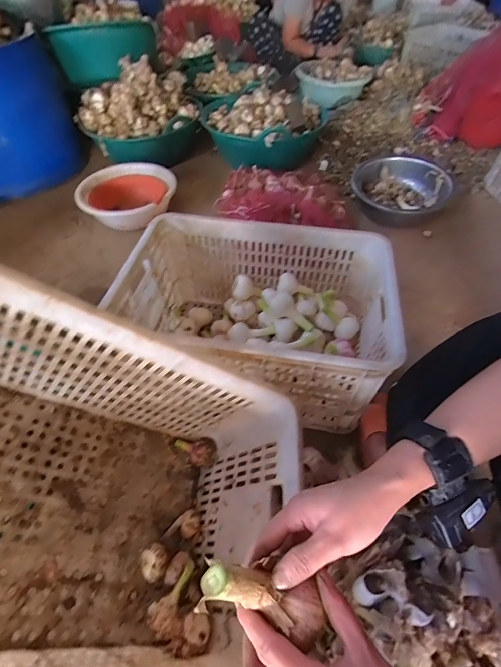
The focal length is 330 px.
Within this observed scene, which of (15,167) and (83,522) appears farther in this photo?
(15,167)

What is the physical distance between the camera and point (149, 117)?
135.1 centimetres

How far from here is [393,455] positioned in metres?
0.279

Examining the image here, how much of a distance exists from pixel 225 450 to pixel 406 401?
1.156 feet

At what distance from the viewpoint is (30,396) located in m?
0.548

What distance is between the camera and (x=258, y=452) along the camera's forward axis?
0.559 metres

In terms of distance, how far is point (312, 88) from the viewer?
62.95 inches

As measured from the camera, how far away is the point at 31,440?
52.3 cm

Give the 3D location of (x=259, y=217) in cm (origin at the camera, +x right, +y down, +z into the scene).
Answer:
(3.1, -38.6, 108.7)

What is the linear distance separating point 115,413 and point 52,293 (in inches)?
12.07

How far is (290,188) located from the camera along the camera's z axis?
3.987 feet

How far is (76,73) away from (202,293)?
3.957 ft

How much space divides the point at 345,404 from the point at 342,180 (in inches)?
42.61

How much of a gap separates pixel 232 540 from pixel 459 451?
38.9cm

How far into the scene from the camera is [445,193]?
43.85 inches

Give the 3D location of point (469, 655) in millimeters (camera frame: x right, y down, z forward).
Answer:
(299, 439, 446)

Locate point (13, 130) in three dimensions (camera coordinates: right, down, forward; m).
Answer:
(-0.887, -0.763, 1.227)

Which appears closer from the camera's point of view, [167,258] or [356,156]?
[167,258]

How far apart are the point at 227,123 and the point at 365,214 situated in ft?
2.268

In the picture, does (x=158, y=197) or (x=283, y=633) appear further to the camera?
(x=158, y=197)

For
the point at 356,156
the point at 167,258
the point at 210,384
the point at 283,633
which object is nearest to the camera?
the point at 283,633

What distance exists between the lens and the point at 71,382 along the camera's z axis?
0.517 metres

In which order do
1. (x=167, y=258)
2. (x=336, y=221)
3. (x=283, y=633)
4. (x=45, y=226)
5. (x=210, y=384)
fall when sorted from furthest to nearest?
(x=45, y=226) > (x=336, y=221) > (x=167, y=258) > (x=210, y=384) > (x=283, y=633)
